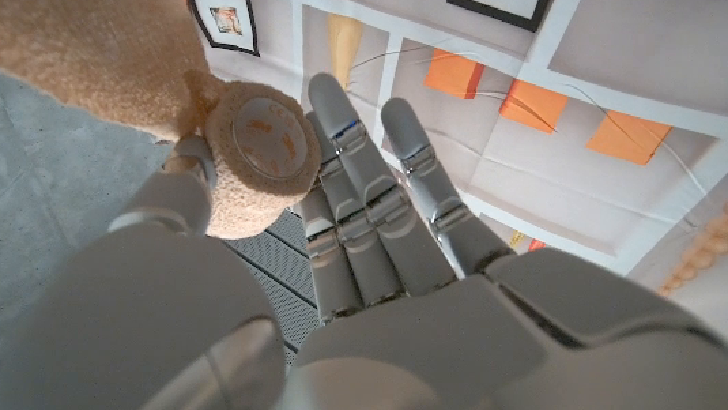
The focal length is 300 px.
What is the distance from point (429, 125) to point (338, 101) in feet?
1.057

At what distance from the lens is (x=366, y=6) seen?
0.396 meters

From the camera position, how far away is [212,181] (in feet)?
0.348

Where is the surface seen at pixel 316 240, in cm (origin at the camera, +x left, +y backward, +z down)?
(2.0, -12.6, 1.4)

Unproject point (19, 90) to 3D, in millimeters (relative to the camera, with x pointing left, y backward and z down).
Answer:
(795, -658, -242)

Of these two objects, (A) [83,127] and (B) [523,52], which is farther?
(A) [83,127]

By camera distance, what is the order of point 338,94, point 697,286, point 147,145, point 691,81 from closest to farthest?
point 338,94 → point 691,81 → point 697,286 → point 147,145

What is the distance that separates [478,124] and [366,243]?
341 millimetres

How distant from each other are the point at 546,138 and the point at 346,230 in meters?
0.349

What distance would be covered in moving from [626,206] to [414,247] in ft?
1.272

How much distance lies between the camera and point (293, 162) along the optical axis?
12.1 cm

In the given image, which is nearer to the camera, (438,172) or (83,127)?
(438,172)

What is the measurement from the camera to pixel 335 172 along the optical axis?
0.422ft

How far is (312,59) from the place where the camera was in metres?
0.474

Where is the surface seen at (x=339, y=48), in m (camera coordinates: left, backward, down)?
(0.037, -0.441, -0.204)

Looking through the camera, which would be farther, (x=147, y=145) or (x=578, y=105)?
(x=147, y=145)

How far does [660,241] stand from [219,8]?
2.199 ft

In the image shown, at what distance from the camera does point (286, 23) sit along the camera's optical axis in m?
0.465

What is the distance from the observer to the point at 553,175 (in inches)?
15.42

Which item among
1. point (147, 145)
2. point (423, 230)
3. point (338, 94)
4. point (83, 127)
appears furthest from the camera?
point (147, 145)

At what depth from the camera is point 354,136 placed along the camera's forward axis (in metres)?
0.125

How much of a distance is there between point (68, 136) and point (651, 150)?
1188mm

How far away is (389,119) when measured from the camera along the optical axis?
0.449 feet
